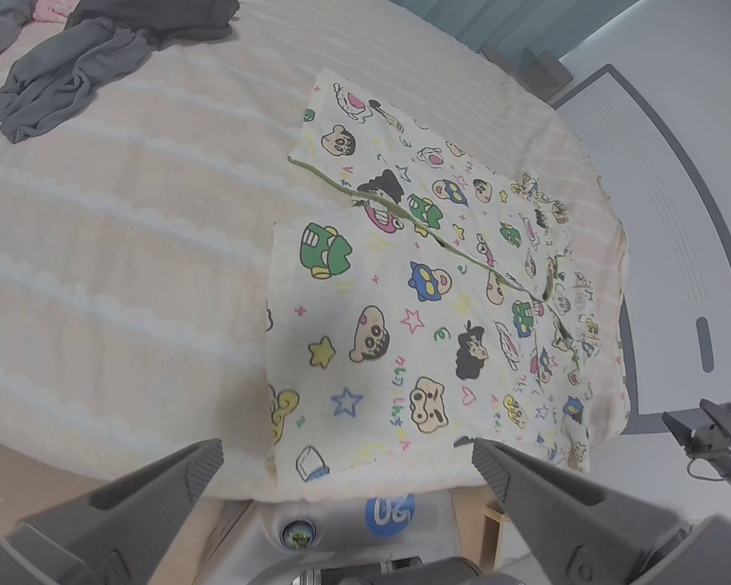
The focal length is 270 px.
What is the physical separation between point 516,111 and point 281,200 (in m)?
0.85

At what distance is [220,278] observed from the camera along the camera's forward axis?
0.603ft

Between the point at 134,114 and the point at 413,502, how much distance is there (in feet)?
2.13

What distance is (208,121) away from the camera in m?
0.22

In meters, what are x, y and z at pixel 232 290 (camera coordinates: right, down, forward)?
(-0.100, -0.003, 0.185)

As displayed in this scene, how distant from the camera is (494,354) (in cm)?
28.8

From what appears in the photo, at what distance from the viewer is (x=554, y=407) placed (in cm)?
32.7

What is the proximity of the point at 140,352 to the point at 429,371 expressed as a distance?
0.773ft

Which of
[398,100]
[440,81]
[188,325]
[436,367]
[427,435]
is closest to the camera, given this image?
[188,325]

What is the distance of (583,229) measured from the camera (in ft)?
1.73

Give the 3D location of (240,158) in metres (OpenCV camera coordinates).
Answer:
(-0.116, -0.129, 0.223)

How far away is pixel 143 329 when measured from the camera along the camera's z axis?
5.75 inches

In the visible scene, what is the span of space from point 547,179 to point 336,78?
569 millimetres

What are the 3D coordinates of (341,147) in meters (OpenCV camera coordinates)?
(-0.024, -0.162, 0.277)

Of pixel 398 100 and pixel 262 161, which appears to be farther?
pixel 398 100

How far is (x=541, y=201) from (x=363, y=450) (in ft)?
1.83

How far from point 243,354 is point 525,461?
17.5cm

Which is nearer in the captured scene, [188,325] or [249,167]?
[188,325]

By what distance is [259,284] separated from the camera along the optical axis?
0.20 metres

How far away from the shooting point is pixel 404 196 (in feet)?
0.92

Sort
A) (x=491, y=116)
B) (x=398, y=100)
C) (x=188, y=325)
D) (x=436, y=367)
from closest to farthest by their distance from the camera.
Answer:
(x=188, y=325)
(x=436, y=367)
(x=398, y=100)
(x=491, y=116)

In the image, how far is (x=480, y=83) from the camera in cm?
68.2

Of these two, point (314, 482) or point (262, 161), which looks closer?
point (314, 482)
